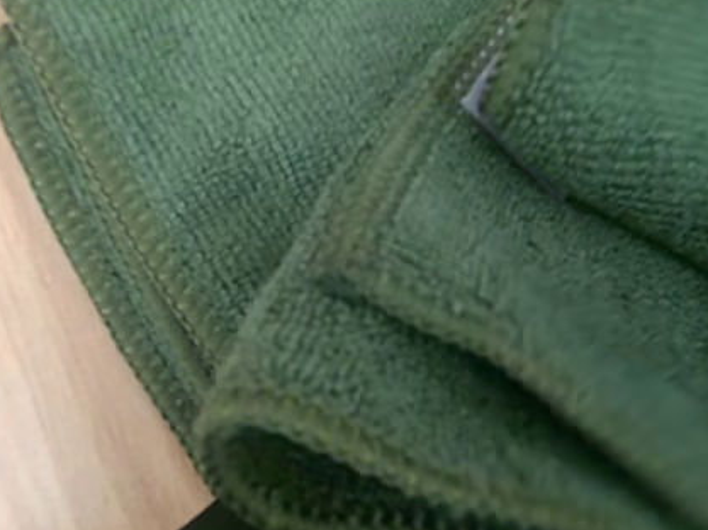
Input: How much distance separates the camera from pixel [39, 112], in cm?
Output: 13.1 centimeters
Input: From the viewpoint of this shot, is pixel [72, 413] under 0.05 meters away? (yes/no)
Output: no
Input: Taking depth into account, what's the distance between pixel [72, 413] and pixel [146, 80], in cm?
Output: 6.7 centimeters
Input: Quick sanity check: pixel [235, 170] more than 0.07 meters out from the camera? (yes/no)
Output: yes
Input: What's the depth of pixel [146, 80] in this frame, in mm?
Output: 137 millimeters
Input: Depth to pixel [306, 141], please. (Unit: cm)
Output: 13.8 centimeters
